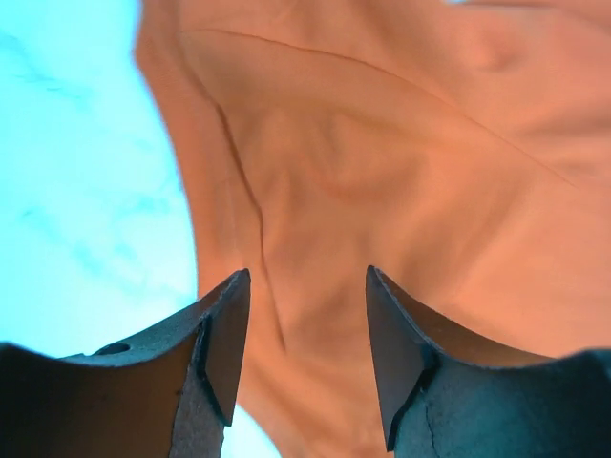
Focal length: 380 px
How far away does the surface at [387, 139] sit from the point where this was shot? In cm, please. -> 19.0
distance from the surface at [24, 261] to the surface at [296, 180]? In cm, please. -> 15.8
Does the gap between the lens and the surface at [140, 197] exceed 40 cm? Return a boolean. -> false
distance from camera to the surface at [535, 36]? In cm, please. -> 18.4
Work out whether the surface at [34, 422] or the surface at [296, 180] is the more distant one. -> surface at [296, 180]
